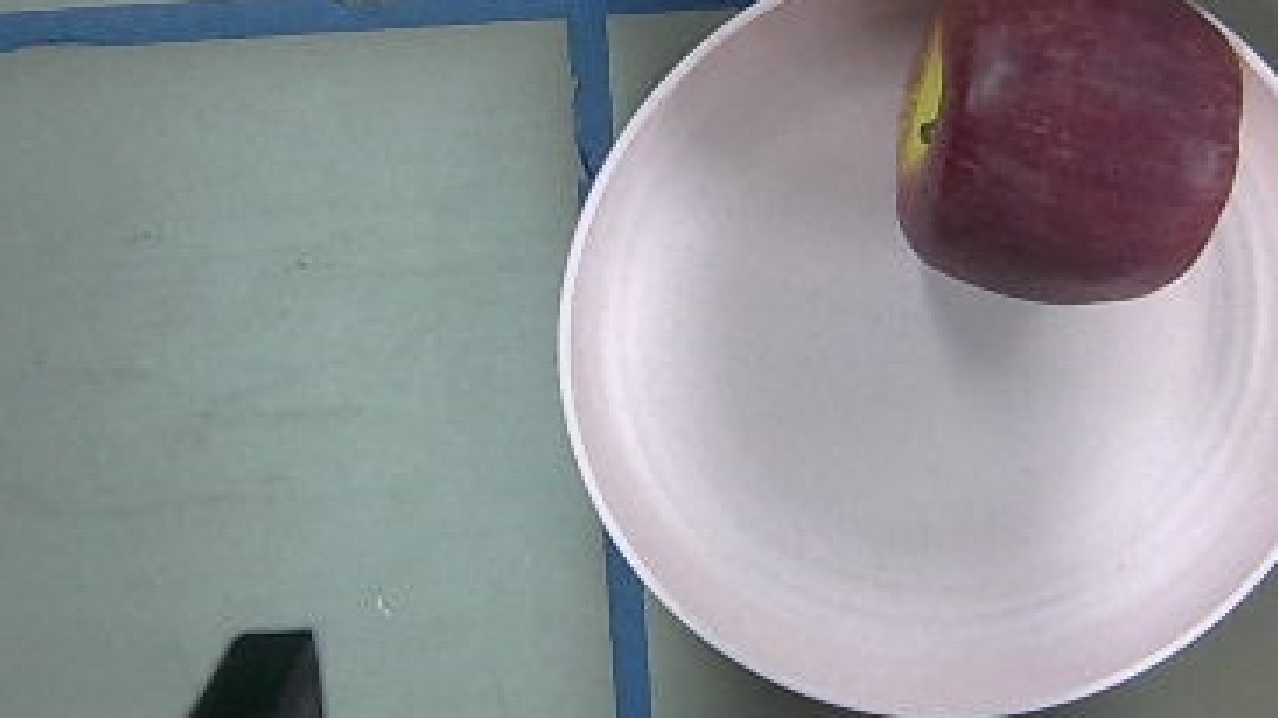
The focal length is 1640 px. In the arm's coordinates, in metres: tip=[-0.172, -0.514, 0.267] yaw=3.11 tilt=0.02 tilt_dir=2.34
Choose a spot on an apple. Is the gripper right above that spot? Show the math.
Apple: at (1073, 92)
Going straight down, the gripper lands at: (750, 200)
Error right in the picture ≈ 0.065 m
Error up in the picture ≈ 0.034 m
Picture right, in the arm's axes = (cos(yaw), sin(yaw)) = (cos(3.11), sin(3.11)) = (-1.000, 0.032)
Picture up, in the arm's axes = (-sin(yaw), cos(yaw)) = (-0.032, -1.000)
Move = error right × picture right + error up × picture up = 0.065 × (-1.000, 0.032) + 0.034 × (-0.032, -1.000) = (-0.066, -0.032) m
Goal = tip + move = (-0.172, -0.514) + (-0.066, -0.032) = (-0.238, -0.546) m
Length of the move = √((-0.066)² + (-0.032)²) = 0.073 m
Lined up (within 0.02 m)? 0.073 ≥ 0.02, so no
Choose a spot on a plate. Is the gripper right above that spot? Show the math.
Plate: at (926, 495)
Going straight down, the gripper lands at: (750, 200)
Error right in the picture ≈ 0.046 m
Error up in the picture ≈ -0.081 m
Picture right, in the arm's axes = (cos(yaw), sin(yaw)) = (cos(3.11), sin(3.11)) = (-1.000, 0.032)
Picture up, in the arm's axes = (-sin(yaw), cos(yaw)) = (-0.032, -1.000)
Move = error right × picture right + error up × picture up = 0.046 × (-1.000, 0.032) + (-0.081) × (-0.032, -1.000) = (-0.043, 0.082) m
Goal = tip + move = (-0.172, -0.514) + (-0.043, 0.082) = (-0.215, -0.432) m
Length of the move = √((-0.043)² + 0.082²) = 0.093 m
Lined up (within 0.02 m)? 0.093 ≥ 0.02, so no
